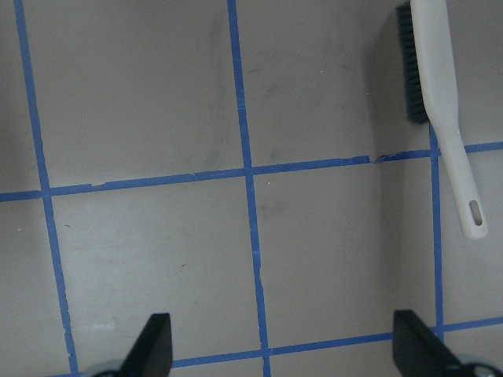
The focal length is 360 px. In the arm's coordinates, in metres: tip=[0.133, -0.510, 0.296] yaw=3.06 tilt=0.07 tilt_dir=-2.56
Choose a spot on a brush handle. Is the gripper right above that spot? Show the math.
Brush handle: pixel (467, 199)
Where the gripper would land: (250, 223)
Gap right in the picture ≈ 0.229 m
Gap up in the picture ≈ 0.032 m
Picture right, in the arm's axes = (cos(yaw), sin(yaw)) = (cos(3.06), sin(3.06)) = (-0.997, 0.082)
Picture up, in the arm's axes = (-sin(yaw), cos(yaw)) = (-0.082, -0.997)
Move = gap right * picture right + gap up * picture up = 0.229 * (-0.997, 0.082) + 0.032 * (-0.082, -0.997) = (-0.231, -0.013) m
New position = tip + move = (0.133, -0.510) + (-0.231, -0.013) = (-0.098, -0.523) m
Distance to move = sqrt((-0.231)^2 + (-0.013)^2) = 0.231 m
Lined up (within 0.02 m)? 0.231 >= 0.02, so no
